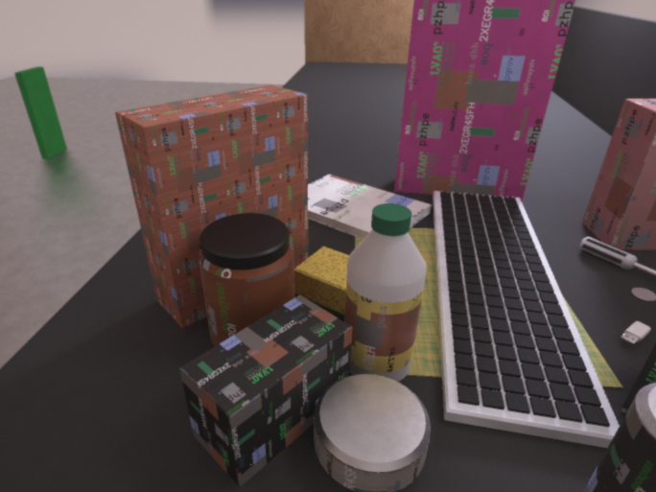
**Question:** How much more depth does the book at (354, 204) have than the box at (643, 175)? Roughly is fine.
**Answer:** 122 mm.

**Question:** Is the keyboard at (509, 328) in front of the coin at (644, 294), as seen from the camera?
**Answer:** Yes.

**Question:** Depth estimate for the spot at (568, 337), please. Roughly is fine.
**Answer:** 437 mm.

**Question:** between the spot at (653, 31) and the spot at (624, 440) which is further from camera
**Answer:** The spot at (653, 31).

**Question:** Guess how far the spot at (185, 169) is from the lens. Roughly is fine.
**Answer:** 388 mm.

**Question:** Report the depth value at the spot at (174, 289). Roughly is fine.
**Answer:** 432 mm.

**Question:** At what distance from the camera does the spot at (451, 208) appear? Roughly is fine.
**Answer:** 668 mm.

